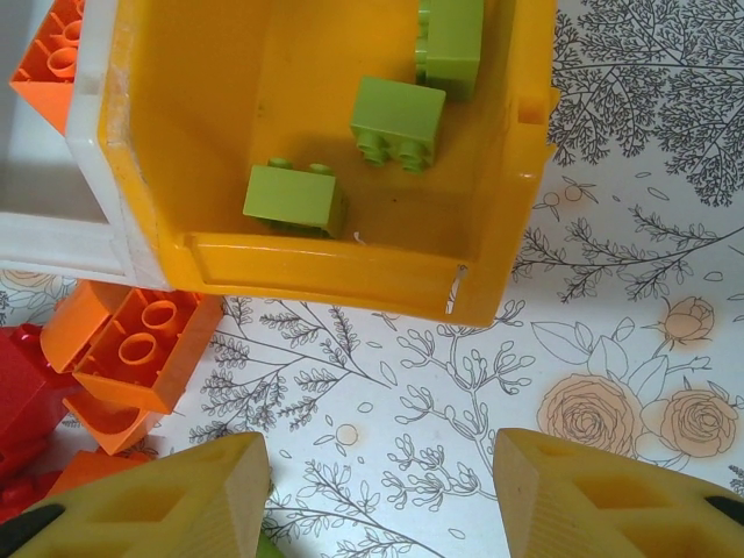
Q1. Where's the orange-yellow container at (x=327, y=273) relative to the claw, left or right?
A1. It's left for the orange-yellow container at (x=327, y=273).

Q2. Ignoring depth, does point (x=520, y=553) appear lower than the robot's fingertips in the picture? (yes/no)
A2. Yes.

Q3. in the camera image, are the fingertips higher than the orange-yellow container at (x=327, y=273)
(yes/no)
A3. No.

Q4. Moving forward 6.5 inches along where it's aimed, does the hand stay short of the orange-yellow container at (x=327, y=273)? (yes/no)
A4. no

